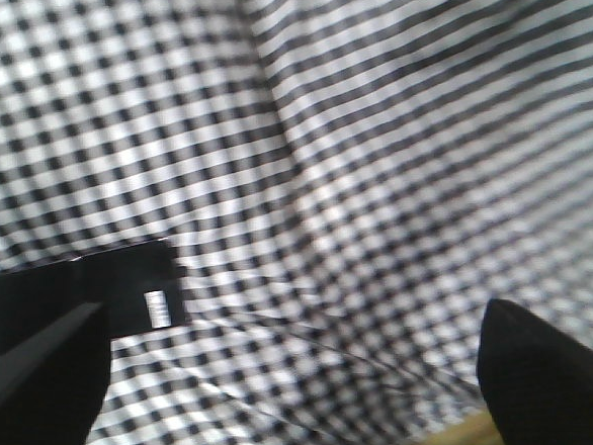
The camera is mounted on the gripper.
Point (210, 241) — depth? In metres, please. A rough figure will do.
about 0.41 m
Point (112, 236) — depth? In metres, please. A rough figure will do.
about 0.41 m
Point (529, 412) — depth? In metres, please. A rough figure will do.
about 0.10 m
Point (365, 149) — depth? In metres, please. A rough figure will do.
about 0.45 m
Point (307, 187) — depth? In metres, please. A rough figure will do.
about 0.45 m
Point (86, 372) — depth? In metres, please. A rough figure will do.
about 0.10 m
